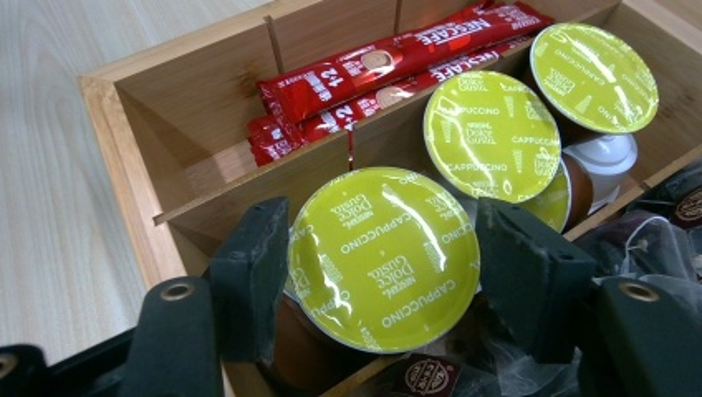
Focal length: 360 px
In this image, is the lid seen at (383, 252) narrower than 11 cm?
yes

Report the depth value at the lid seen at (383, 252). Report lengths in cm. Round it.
8

